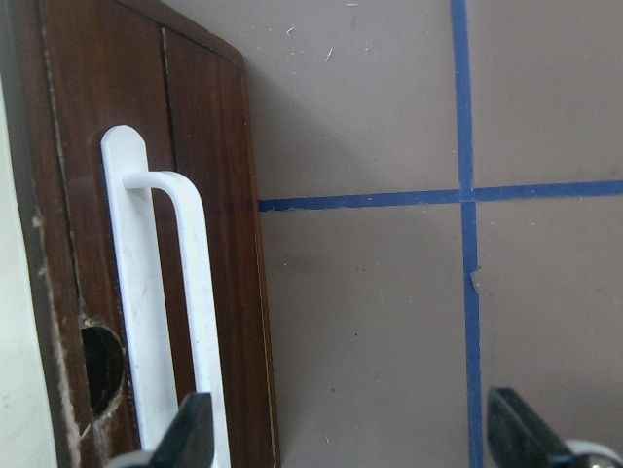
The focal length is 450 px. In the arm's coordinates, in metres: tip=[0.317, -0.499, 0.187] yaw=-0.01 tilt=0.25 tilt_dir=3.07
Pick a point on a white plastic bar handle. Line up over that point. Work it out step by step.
White plastic bar handle: pixel (130, 182)
Going straight down, the gripper lands at: (394, 289)
Error right in the image ≈ -0.099 m
Error up in the image ≈ 0.080 m
Image right, in the arm's axes = (cos(yaw), sin(yaw)) = (cos(-0.01), sin(-0.01)) = (1.000, -0.010)
Image up, in the arm's axes = (-sin(yaw), cos(yaw)) = (0.010, 1.000)
Move = error right × image right + error up × image up = -0.099 × (1.000, -0.010) + 0.080 × (0.010, 1.000) = (-0.098, 0.081) m
New position = tip + move = (0.317, -0.499) + (-0.098, 0.081) = (0.219, -0.418) m
Distance to move = √((-0.098)² + 0.081²) = 0.127 m
Lined up before the move (within 0.02 m)? 0.127 ≥ 0.02, so no
